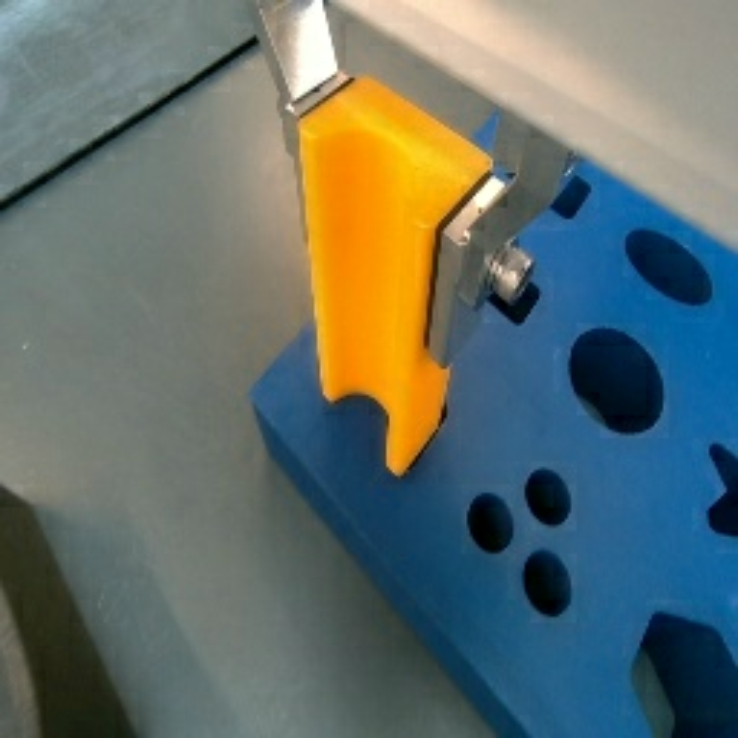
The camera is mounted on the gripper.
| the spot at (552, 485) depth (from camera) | 19.6 centimetres |
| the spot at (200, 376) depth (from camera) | 26.7 centimetres |
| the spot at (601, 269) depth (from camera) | 23.4 centimetres |
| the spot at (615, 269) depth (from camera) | 23.4 centimetres |
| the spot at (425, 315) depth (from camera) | 12.7 centimetres |
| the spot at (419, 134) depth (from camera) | 12.1 centimetres |
